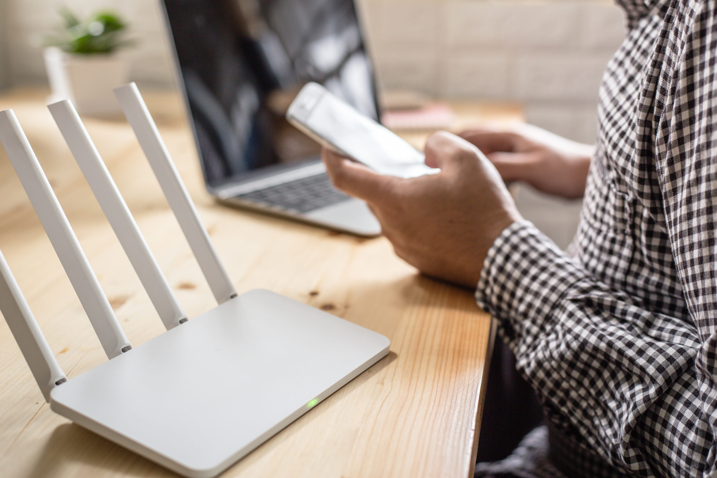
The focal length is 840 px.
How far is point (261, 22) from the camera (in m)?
0.86
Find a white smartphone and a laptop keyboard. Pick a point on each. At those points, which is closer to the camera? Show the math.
White smartphone: at (353, 134), depth ≈ 69.8 cm
Laptop keyboard: at (299, 194), depth ≈ 81.4 cm
Depths: 69.8 < 81.4
Closer to the camera: white smartphone
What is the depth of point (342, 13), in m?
0.95
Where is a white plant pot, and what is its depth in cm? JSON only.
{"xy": [86, 80], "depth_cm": 108.0}
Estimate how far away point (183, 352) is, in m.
0.53
